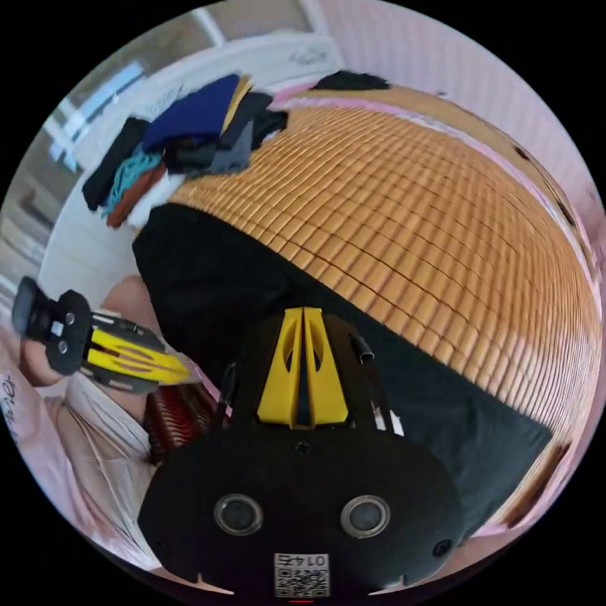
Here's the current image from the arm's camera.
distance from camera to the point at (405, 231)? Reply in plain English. The z-distance from the camera to the point at (405, 231) is 0.207 metres.
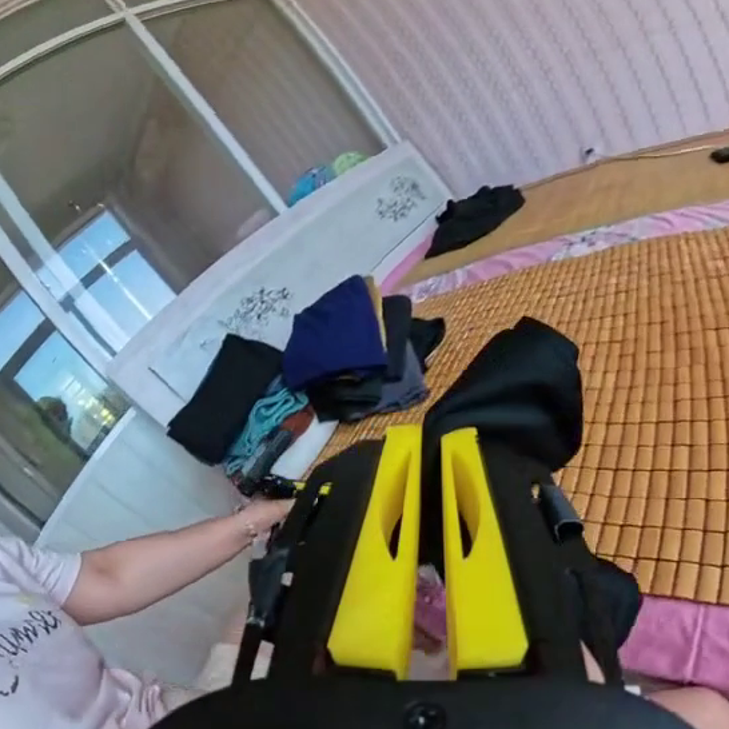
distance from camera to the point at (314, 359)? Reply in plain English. The z-distance from the camera to the point at (314, 359) is 0.836 metres.
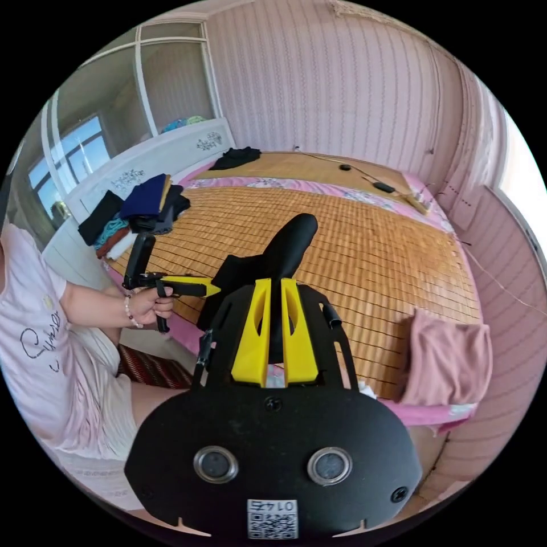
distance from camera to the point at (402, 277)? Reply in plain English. The z-distance from the camera to the point at (402, 277) is 0.404 metres.
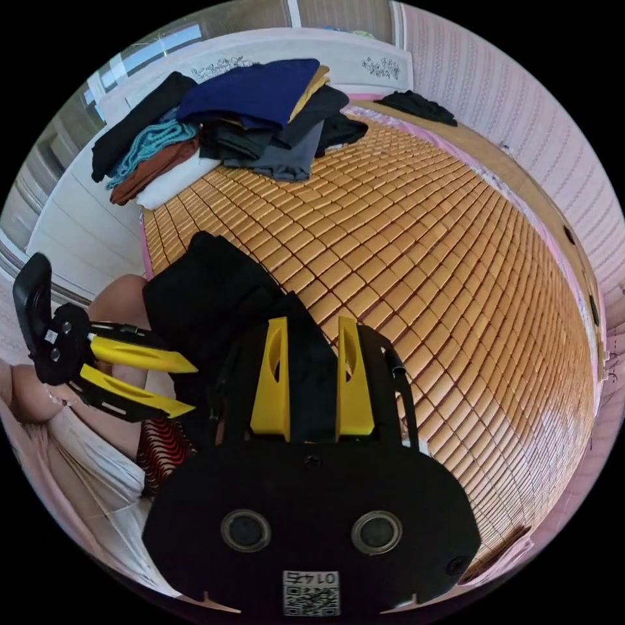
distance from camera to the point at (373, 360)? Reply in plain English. The z-distance from the camera to the point at (373, 360) is 0.084 metres.
